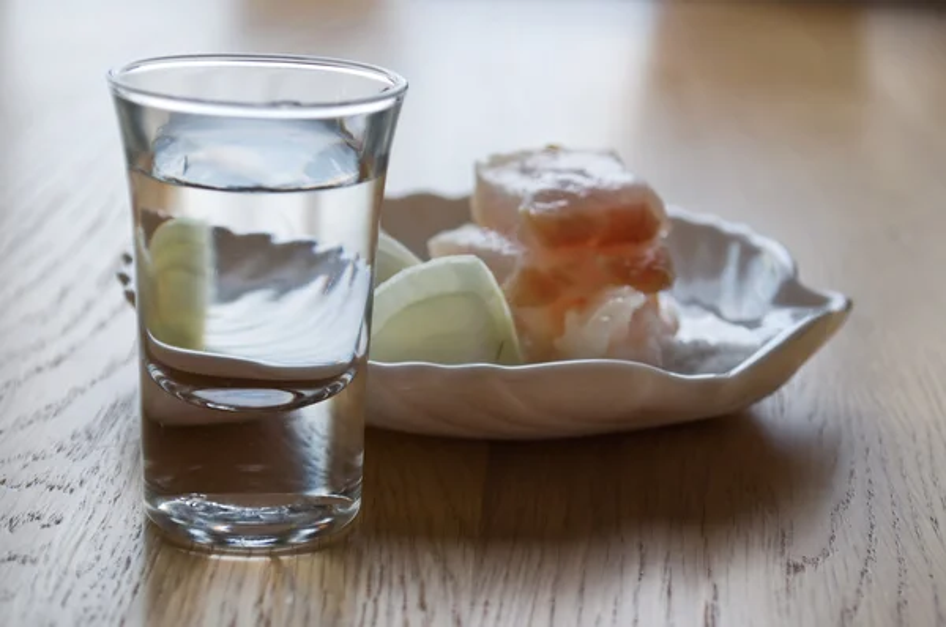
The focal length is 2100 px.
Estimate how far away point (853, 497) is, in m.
0.391
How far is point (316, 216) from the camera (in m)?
0.340
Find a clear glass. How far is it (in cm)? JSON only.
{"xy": [256, 287], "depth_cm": 34.4}
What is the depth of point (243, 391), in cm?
34.8
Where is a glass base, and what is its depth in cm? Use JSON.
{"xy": [253, 520], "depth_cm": 35.3}
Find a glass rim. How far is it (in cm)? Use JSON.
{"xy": [260, 107], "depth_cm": 32.4}
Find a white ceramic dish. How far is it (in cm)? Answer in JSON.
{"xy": [618, 396], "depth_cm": 39.3}
